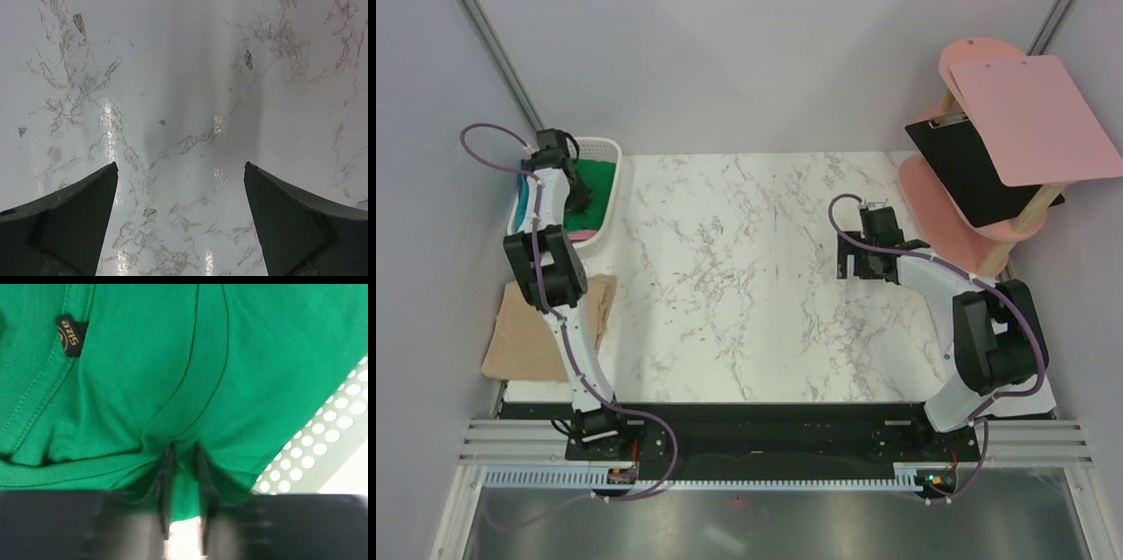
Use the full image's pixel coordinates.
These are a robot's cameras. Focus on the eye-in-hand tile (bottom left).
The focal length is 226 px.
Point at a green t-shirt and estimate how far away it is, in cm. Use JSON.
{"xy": [144, 370], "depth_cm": 11.3}
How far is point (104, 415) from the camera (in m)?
0.117
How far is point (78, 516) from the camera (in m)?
0.032
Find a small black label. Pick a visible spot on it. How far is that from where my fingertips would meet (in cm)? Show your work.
Where the fingertips would meet: at (184, 450), depth ≈ 14.9 cm
Small black label: at (71, 334), depth ≈ 10.1 cm
Ahead = object depth - fingertip depth = 10.1 - 14.9 = -4.8 cm
Right of the fingertips ≈ -5.0 cm
Down from the fingertips ≈ -5.8 cm
Straight-line distance = sqrt(ahead^2 + right^2 + down^2) = sqrt((-4.8)^2 + (-5.0)^2 + (-5.8)^2) = 9.0 cm
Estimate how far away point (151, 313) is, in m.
0.105
